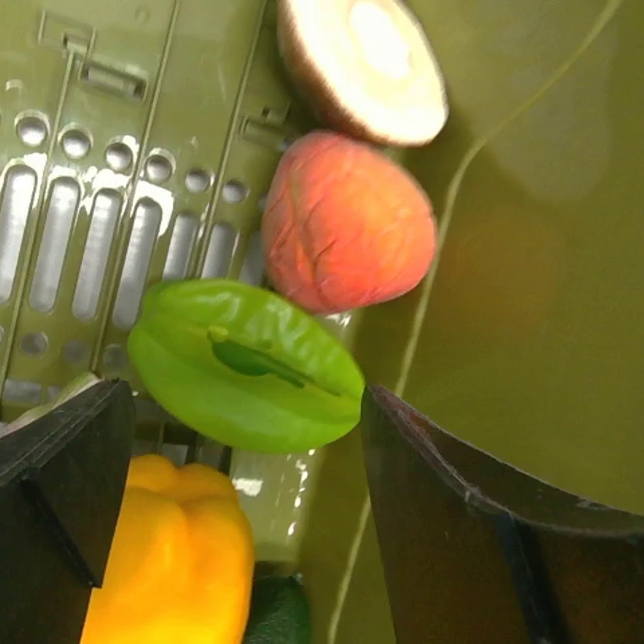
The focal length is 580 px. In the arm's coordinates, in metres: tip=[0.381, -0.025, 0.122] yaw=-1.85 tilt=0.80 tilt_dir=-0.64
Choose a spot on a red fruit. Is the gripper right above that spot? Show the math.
Red fruit: pixel (348, 220)
Spot straight below the gripper: (197, 353)
Offset right in the image ≈ 0.048 m
Offset up in the image ≈ 0.045 m
Image right, in the arm's axes = (cos(yaw), sin(yaw)) = (cos(-1.85), sin(-1.85)) = (-0.276, -0.961)
Image up, in the arm's axes = (-sin(yaw), cos(yaw)) = (0.961, -0.276)
Move = offset right × image right + offset up × image up = 0.048 × (-0.276, -0.961) + 0.045 × (0.961, -0.276) = (0.030, -0.059) m
New position = tip + move = (0.381, -0.025) + (0.030, -0.059) = (0.411, -0.084) m
Length of the move = √(0.030² + (-0.059)²) = 0.066 m
Lined up (within 0.02 m)? 0.066 ≥ 0.02, so no
